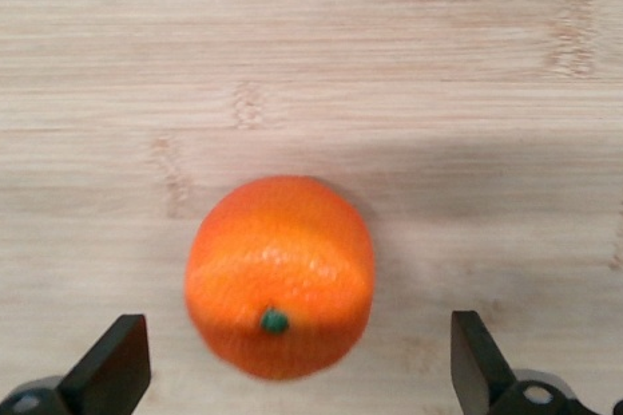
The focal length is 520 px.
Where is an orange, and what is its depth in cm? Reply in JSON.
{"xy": [281, 261], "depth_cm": 16.1}
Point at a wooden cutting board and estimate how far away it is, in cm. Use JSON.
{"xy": [483, 51], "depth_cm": 19.4}
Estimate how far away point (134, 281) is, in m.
0.223
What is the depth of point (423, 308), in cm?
22.2
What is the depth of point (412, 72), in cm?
19.7
